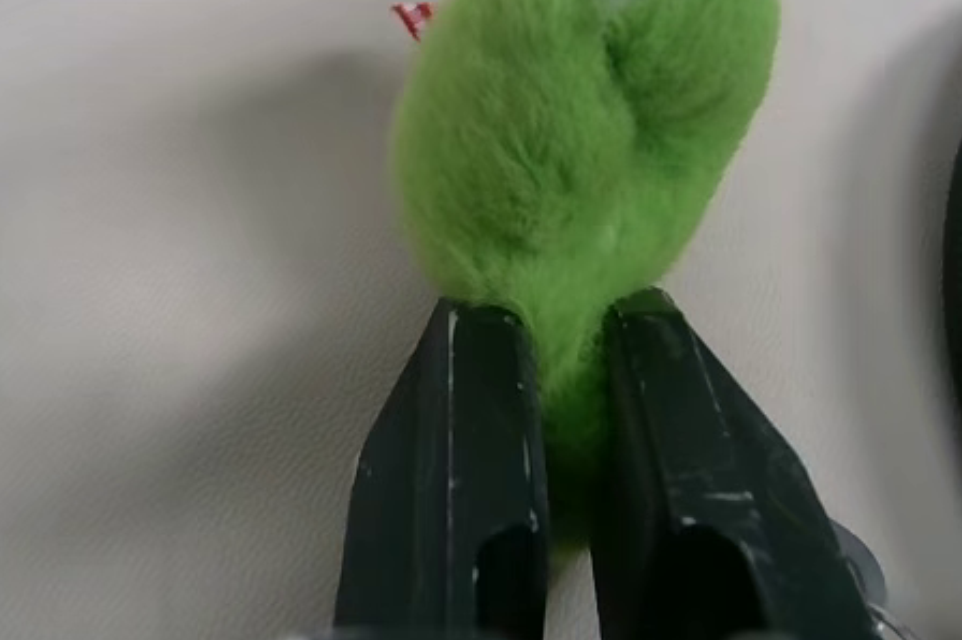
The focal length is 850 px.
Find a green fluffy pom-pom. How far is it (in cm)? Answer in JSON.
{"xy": [589, 76], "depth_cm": 7.6}
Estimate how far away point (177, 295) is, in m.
0.108
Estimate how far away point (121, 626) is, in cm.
9.1
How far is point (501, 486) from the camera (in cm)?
6.4
